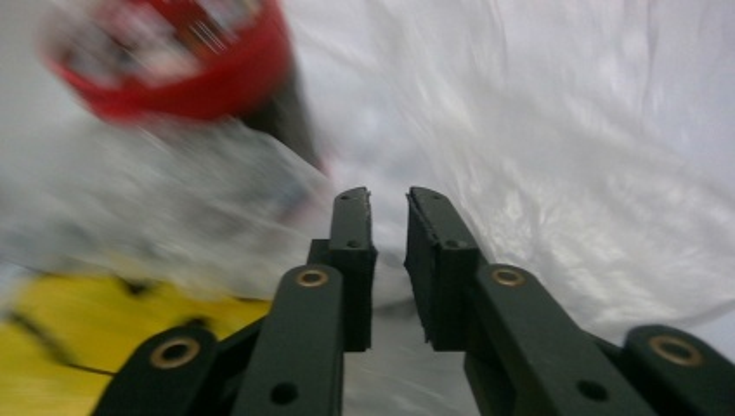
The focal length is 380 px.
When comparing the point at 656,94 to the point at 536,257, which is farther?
the point at 656,94

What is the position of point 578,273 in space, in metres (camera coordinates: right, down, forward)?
(0.080, 0.025, 0.141)

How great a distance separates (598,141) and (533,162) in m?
0.030

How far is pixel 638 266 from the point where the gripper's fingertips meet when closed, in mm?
98

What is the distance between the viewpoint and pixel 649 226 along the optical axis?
14.7 centimetres

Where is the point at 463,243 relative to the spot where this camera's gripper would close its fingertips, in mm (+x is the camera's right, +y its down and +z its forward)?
(11, 1, -36)

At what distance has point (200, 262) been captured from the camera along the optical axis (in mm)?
129

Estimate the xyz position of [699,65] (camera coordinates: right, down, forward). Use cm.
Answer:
(16.4, -7.0, 18.4)

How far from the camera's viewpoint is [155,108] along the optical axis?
94 mm

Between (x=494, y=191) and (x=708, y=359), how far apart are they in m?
0.115

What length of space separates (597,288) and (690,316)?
2.8 centimetres

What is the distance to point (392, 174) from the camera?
175 mm

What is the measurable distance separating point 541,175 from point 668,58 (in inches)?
3.96

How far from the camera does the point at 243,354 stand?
6.4cm

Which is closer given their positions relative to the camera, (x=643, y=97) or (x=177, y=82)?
(x=177, y=82)

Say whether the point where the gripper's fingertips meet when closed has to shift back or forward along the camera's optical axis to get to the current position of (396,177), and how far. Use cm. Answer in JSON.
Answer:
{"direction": "forward", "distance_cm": 6.1}

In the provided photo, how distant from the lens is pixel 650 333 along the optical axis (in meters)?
0.059

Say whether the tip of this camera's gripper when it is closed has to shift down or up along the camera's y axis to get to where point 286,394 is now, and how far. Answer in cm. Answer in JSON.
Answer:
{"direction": "down", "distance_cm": 1.8}

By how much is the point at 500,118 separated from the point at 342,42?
4.02 inches

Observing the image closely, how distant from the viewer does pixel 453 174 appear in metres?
0.173

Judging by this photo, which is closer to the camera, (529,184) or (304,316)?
(304,316)

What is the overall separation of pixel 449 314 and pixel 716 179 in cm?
14.3

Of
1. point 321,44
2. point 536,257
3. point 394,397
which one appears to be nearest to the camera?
point 394,397

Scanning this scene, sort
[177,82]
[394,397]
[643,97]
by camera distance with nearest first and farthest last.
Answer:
[177,82] → [394,397] → [643,97]

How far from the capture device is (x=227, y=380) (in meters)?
0.061

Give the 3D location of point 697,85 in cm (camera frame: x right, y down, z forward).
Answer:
(15.6, -5.8, 17.7)

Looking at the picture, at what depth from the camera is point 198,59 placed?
9.5cm
